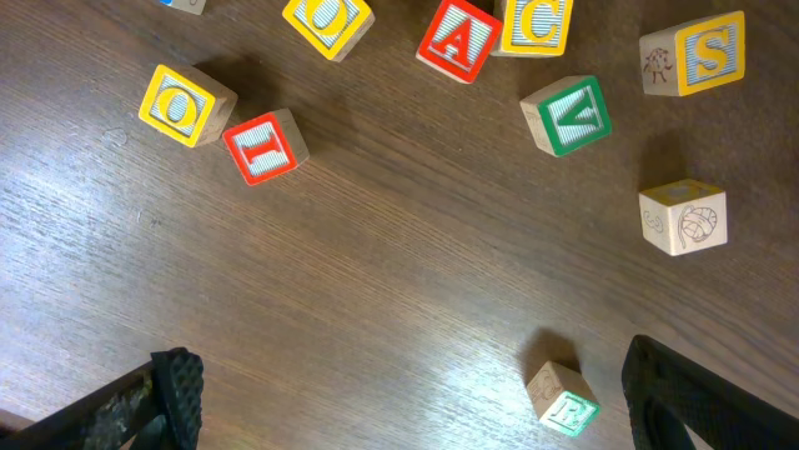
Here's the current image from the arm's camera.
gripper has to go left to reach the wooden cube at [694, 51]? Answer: no
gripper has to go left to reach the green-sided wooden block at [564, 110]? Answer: no
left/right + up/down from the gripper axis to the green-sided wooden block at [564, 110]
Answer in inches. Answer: right: 3.2in, up: 1.4in
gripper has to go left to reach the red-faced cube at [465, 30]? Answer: no
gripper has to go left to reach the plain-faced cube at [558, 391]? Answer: no
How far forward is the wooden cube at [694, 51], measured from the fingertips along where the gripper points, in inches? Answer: 5.2in
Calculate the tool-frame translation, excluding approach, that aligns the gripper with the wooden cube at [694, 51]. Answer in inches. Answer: right: 5.4in, up: 2.5in
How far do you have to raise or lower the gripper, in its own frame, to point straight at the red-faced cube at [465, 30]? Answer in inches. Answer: up: 2.8in
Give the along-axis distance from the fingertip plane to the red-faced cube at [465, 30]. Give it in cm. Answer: 13.6cm
